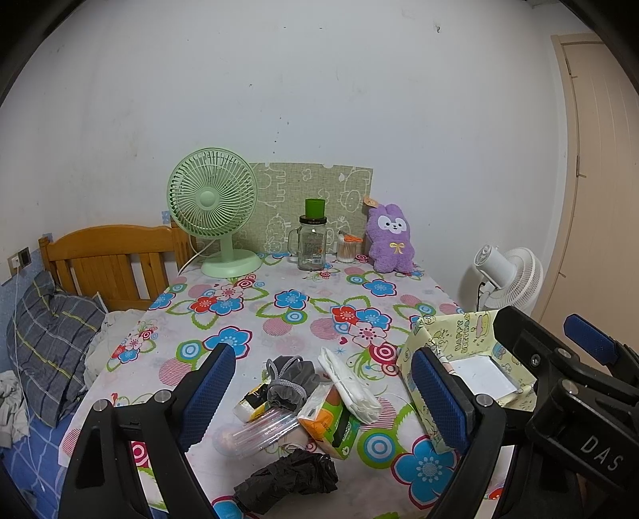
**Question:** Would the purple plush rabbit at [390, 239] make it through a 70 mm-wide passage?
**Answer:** No.

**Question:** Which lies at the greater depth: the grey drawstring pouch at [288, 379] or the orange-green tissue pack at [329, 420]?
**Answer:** The grey drawstring pouch.

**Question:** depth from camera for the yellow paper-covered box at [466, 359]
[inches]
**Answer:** 13.8 in.

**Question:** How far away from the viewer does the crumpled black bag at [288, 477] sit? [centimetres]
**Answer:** 16.3 cm.

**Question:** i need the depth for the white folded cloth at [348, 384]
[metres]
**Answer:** 0.241 m.

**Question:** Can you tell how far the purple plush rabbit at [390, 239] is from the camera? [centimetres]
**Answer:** 67.7 cm.

